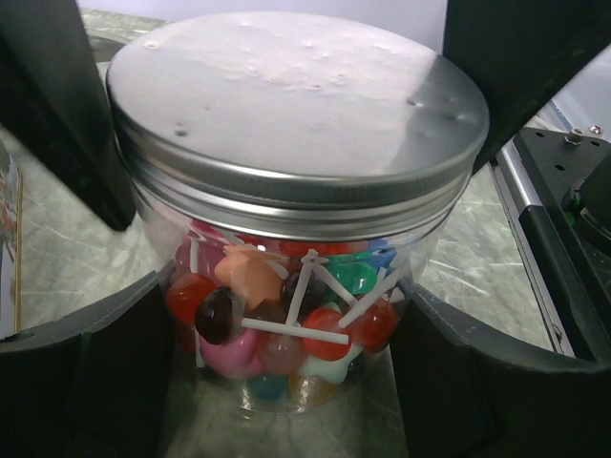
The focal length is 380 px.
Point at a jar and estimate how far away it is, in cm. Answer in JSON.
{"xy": [300, 148], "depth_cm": 6.0}
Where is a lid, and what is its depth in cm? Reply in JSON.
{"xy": [274, 124], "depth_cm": 6.5}
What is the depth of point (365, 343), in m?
0.10
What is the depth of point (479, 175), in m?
0.24
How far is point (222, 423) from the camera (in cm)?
12.5
